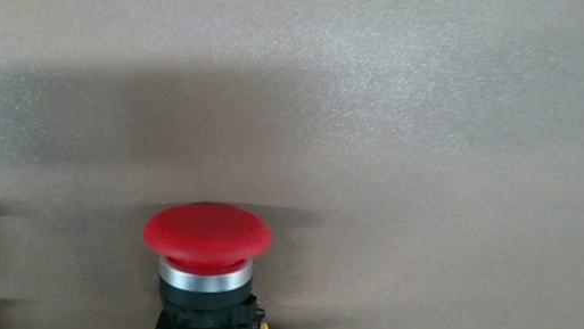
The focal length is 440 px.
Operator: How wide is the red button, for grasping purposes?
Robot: Edge to edge, the red button spans 3.8 cm.
